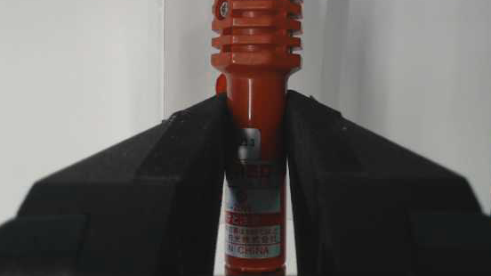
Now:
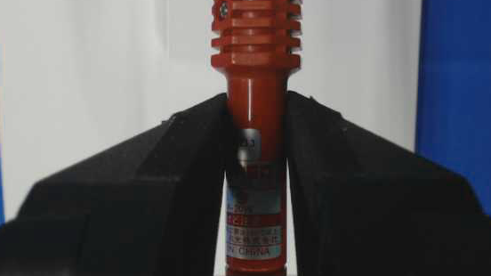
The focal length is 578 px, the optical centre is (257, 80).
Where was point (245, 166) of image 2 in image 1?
moved
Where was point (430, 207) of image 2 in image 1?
on the gripper
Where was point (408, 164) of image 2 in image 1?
on the gripper
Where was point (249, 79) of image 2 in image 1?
moved
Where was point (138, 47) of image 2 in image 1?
hidden
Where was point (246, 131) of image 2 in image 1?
moved
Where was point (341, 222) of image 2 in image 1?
on the gripper
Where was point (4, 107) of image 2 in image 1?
out of view
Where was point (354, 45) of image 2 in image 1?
hidden
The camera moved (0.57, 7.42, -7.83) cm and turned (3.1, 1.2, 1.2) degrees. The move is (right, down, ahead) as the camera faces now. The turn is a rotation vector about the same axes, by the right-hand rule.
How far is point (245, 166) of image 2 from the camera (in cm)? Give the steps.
Same point in image 1: it moved, so can't triangulate
Depth ≈ 14.5 cm
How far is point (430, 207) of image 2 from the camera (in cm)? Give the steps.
Same point in image 1: it moves with the camera, so can't triangulate
Depth ≈ 7.6 cm
